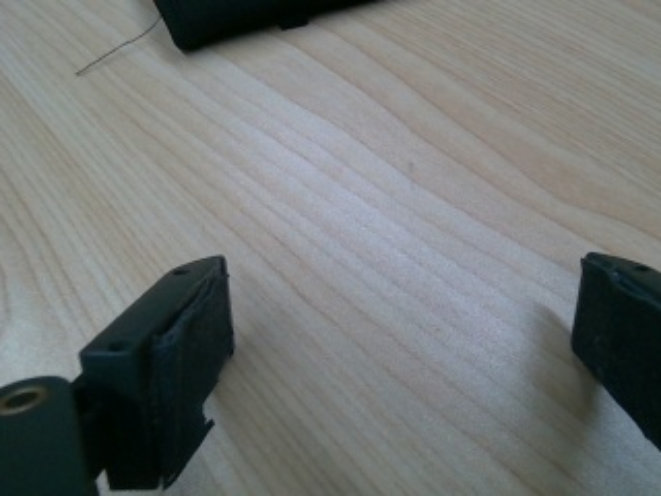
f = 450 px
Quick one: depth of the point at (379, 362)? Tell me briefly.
Roughly 10.0 cm from the viewpoint.

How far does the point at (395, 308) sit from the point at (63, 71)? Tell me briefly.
~13.5 cm

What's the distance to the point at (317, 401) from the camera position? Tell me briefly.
Maybe 9.7 cm.

